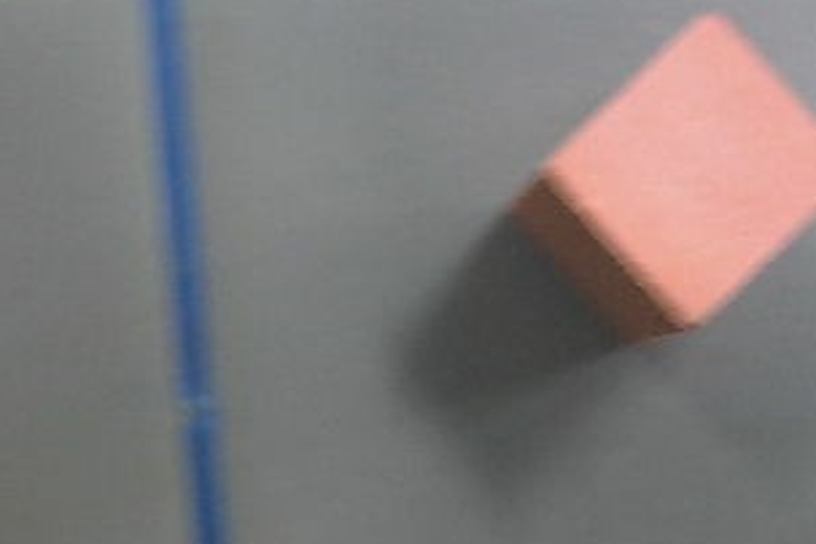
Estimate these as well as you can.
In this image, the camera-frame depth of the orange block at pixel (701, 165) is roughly 33 cm.
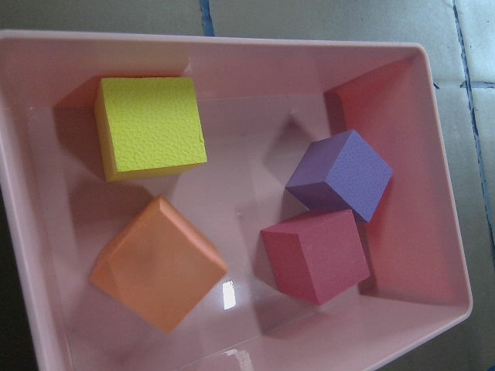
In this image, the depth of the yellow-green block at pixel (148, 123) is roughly 24 cm.
